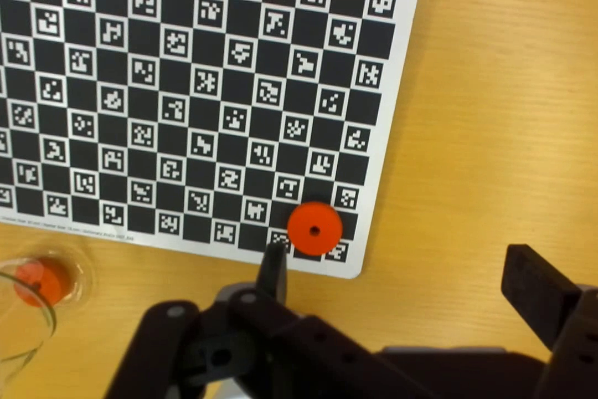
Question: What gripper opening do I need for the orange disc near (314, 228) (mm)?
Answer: 37 millimetres

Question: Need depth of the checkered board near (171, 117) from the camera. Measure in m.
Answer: 0.264 metres

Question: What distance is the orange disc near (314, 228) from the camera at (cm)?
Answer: 27.8 centimetres

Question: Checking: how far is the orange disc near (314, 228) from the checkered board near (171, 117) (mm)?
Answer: 119 millimetres

